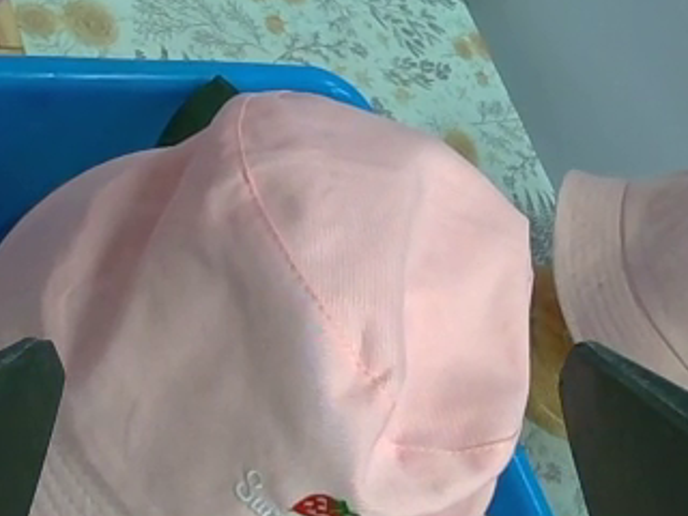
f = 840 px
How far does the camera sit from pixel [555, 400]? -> 68.6 centimeters.
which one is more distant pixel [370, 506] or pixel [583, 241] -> Pixel [583, 241].
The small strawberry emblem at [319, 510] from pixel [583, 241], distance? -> 43.9 centimeters.
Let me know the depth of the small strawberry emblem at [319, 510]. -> 23.8 centimeters.
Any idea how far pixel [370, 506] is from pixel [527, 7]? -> 81.6 centimeters.
